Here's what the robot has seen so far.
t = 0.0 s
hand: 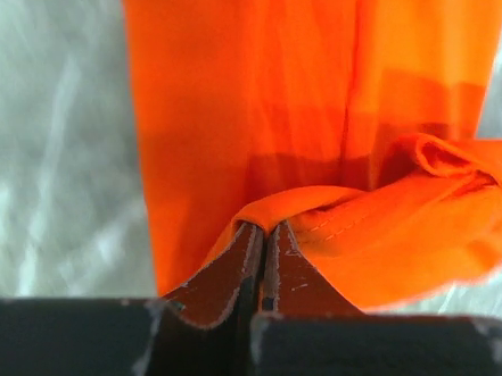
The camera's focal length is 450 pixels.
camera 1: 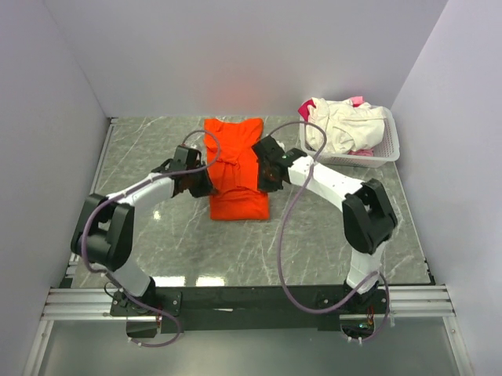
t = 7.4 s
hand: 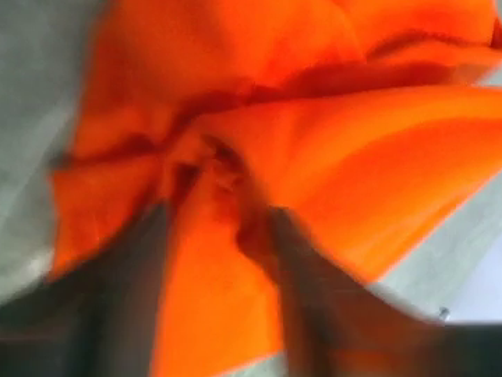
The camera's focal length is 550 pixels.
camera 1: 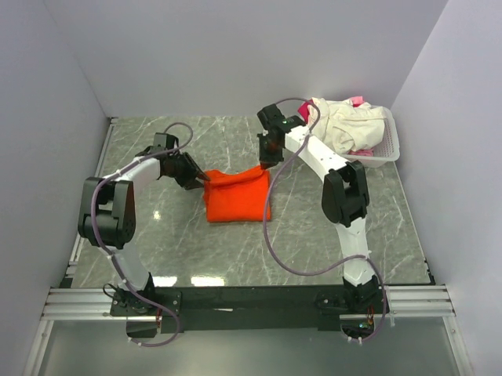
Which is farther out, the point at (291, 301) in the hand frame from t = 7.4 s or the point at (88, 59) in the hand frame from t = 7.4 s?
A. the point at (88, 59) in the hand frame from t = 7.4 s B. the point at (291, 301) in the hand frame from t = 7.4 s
A
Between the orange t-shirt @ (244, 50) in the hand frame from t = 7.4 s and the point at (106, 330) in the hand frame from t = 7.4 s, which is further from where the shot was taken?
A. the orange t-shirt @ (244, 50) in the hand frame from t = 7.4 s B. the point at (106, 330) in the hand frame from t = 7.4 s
A
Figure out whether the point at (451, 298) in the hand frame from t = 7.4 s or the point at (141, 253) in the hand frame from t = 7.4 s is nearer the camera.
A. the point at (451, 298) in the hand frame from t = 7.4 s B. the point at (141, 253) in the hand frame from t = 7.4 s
B
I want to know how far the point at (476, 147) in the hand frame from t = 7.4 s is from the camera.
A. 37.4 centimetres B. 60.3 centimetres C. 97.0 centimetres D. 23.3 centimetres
D
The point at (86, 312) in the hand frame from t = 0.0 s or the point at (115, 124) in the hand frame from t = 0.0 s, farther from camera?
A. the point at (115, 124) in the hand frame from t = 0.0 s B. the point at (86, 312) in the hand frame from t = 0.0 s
A
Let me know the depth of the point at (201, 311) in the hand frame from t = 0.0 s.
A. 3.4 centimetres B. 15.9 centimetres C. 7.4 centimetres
C
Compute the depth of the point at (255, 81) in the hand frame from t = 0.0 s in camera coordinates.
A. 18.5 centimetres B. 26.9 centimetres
A
